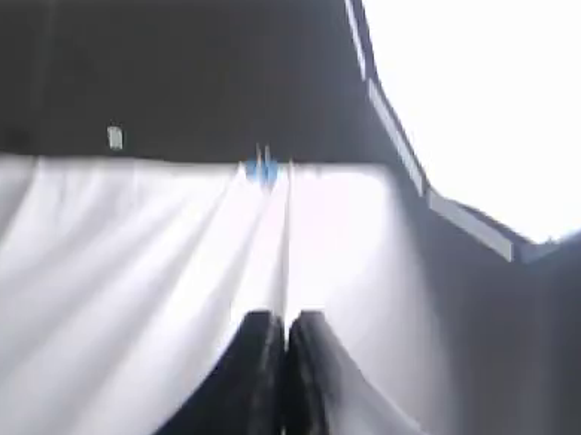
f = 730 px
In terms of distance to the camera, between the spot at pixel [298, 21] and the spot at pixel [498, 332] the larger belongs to the spot at pixel [298, 21].
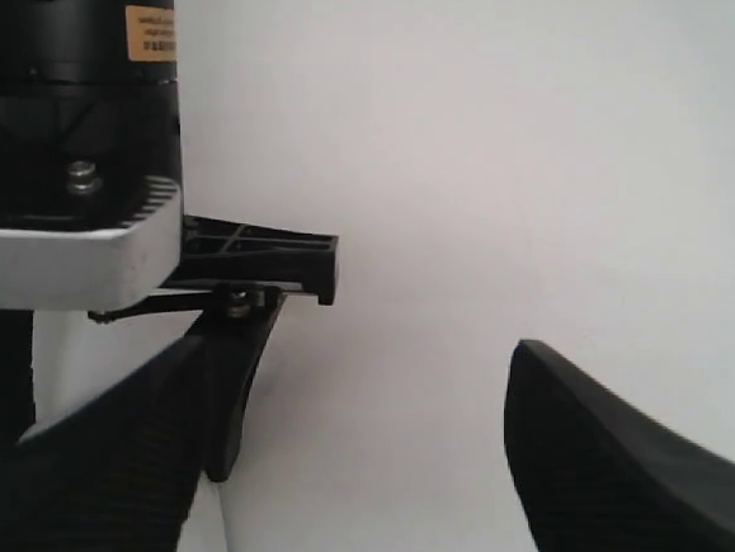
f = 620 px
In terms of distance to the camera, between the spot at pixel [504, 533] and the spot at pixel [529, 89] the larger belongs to the spot at pixel [529, 89].
